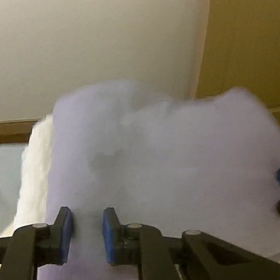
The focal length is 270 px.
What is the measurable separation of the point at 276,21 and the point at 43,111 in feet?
3.748

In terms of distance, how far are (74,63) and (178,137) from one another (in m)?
1.023

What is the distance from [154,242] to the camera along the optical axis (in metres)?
0.092

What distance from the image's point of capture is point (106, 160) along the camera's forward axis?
0.190 metres

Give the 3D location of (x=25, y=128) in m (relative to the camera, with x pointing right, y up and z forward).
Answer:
(-0.559, 0.062, 1.252)

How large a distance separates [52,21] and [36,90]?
13.20 inches

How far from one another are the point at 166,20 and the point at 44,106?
0.695 meters

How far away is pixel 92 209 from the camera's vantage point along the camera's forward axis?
157 millimetres

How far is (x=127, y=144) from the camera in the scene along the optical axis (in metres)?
0.206

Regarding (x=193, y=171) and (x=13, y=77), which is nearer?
(x=193, y=171)

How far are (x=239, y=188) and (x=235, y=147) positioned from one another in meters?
0.040

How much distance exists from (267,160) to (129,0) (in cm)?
101.5

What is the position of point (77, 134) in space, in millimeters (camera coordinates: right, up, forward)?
(-48, 4, 204)

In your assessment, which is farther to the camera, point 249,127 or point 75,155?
point 249,127

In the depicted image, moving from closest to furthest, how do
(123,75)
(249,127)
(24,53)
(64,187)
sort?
(64,187)
(249,127)
(24,53)
(123,75)

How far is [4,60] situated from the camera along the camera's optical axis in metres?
1.035

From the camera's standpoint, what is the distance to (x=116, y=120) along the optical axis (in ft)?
0.728

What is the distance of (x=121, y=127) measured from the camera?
0.714ft

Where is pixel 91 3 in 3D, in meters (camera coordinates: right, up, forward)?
(-0.175, 0.557, 0.987)

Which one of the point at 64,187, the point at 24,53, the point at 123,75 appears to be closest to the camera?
the point at 64,187

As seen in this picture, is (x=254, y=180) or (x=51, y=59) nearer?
(x=254, y=180)

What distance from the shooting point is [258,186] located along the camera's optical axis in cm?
18.4

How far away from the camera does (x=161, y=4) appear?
1058 mm
